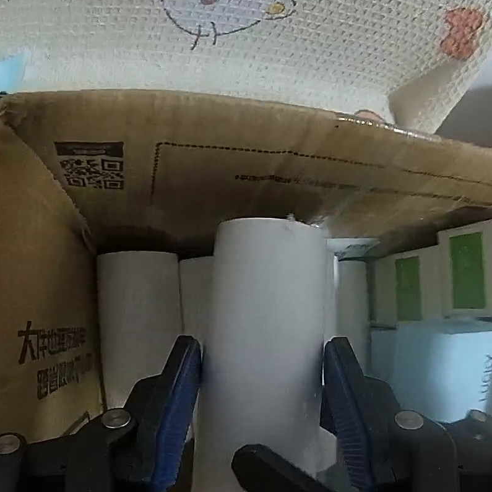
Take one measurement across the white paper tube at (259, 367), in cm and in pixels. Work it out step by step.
Actual size ≈ 3.5 cm
Edges: (205, 363), (320, 372)
Size in the image = √((320 - 205)² + (372 - 363)²) = 115 px
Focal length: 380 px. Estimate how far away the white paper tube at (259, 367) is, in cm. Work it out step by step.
Distance = focal length × actual size / size in the image = 380 × 3.5 / 115 = 11.6 cm
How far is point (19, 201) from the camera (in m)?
0.090
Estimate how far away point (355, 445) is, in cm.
7.6
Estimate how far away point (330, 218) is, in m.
0.174
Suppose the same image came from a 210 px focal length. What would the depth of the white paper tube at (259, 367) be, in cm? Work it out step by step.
Distance = focal length × actual size / size in the image = 210 × 3.5 / 115 = 6.4 cm
